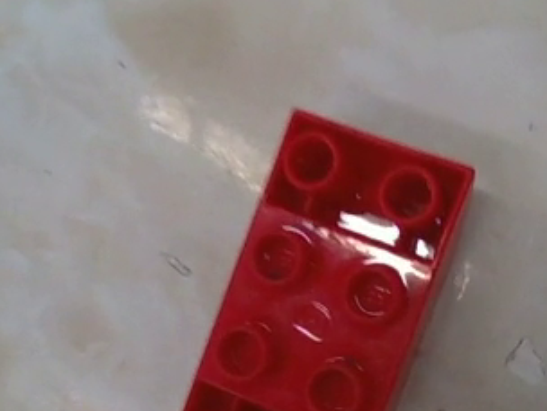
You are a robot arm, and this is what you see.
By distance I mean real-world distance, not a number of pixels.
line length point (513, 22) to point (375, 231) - 4.8 centimetres
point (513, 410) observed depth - 11.8 centimetres
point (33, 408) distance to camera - 14.7 centimetres
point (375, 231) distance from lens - 11.2 centimetres
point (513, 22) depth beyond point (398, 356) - 2.1 centimetres
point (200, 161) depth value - 14.3 centimetres
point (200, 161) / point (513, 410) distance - 7.6 centimetres
